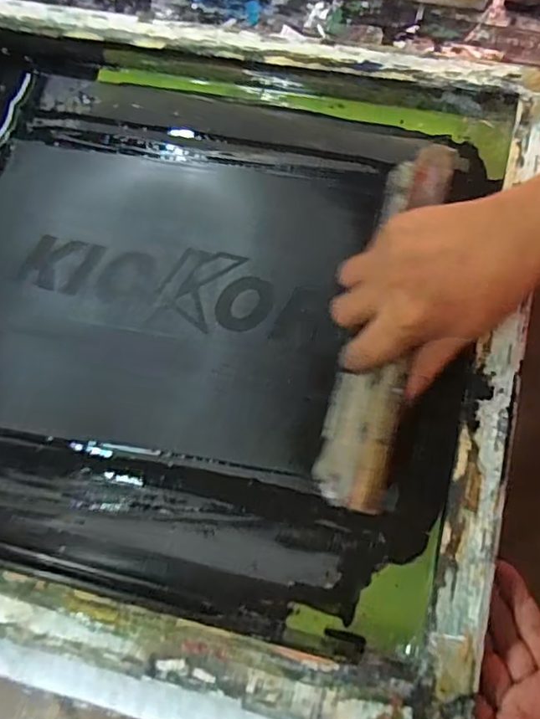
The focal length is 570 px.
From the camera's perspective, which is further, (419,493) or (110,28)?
(110,28)

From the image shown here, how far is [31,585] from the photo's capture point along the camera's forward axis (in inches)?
16.56

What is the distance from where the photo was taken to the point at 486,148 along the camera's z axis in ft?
1.414

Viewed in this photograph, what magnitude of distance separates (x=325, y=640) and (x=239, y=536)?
85mm

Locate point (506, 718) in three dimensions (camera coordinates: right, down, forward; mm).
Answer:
(141, 198, 353)

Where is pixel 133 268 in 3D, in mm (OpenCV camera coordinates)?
(-102, -81, 488)

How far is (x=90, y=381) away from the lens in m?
0.478

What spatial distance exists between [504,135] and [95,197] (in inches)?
13.85

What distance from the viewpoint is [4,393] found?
1.647 feet

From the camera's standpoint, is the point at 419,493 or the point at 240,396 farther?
the point at 240,396

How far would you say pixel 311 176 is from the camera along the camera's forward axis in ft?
1.543

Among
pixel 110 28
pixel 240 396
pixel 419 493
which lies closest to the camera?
pixel 419 493

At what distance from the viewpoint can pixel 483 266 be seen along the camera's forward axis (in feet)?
1.041

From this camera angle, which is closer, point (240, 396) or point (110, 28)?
point (240, 396)

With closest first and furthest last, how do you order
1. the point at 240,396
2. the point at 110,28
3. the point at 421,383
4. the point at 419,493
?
the point at 421,383 → the point at 419,493 → the point at 240,396 → the point at 110,28

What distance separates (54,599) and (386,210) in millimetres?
321

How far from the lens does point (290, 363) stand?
0.447m

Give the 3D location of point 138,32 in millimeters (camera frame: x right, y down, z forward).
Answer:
(-113, -292, 495)

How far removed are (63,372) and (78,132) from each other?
0.711ft

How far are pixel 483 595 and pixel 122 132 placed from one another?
46.1 centimetres

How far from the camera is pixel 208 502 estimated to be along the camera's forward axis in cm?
44.4

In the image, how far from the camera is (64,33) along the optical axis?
0.518 m

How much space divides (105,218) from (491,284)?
335 millimetres
